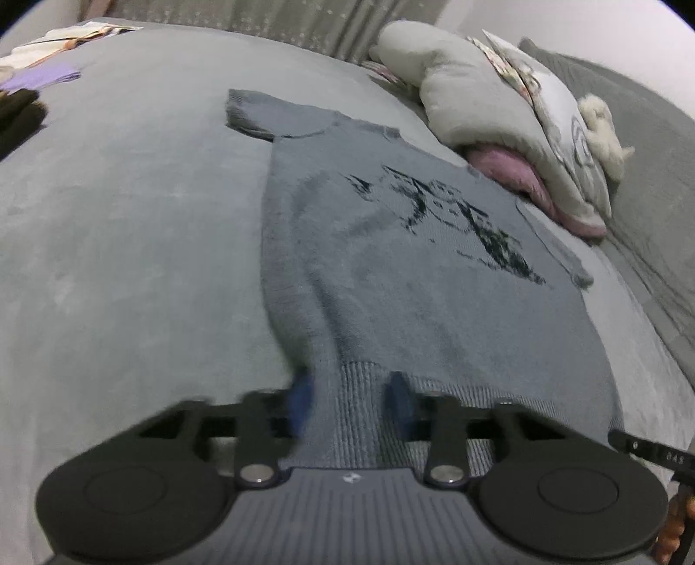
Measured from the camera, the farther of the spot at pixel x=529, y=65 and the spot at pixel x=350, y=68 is the spot at pixel x=350, y=68.
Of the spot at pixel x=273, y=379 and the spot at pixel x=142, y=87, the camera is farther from the spot at pixel x=142, y=87.
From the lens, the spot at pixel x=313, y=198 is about 10.3 in away.
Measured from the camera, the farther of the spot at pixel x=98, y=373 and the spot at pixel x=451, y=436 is the spot at pixel x=98, y=373.
